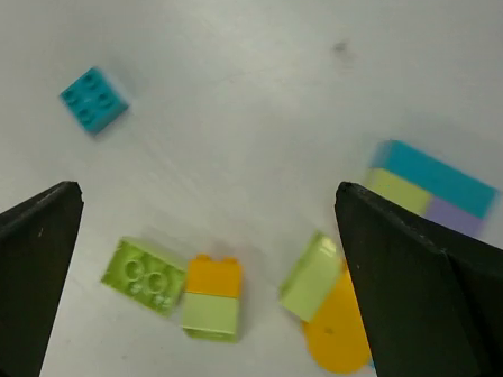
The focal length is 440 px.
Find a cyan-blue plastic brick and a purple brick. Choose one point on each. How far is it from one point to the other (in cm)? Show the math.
Cyan-blue plastic brick: at (91, 98), depth ≈ 29.2 cm
Purple brick: at (446, 214), depth ≈ 24.9 cm
Offset across the image ≈ 22.3 cm
Depth offset = 29.2 - 24.9 = 4.3 cm
Total distance = √(offset across the image² + depth offset²) = √(22.3² + 4.3²) = 22.7 cm
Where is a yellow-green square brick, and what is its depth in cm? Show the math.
Pixel: (211, 316)
Edge pixels: (182, 314), (238, 320)
Size in pixels = √((238 - 182)² + (320 - 314)²) = 56 px
Physical size ≈ 3.2 cm
Distance from the camera = focal length × physical size / size in pixels = 440 × 3.2 / 56 = 25.1 cm
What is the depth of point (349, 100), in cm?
29.2
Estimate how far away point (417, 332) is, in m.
0.090
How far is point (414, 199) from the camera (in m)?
0.252
